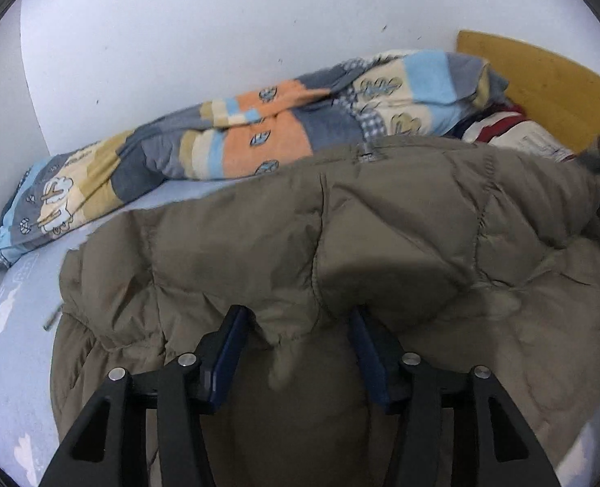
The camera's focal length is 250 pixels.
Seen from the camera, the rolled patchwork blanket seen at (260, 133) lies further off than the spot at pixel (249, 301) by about 13.7 in.
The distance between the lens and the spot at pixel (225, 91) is 30.3 in.
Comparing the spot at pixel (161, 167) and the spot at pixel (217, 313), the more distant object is the spot at pixel (161, 167).
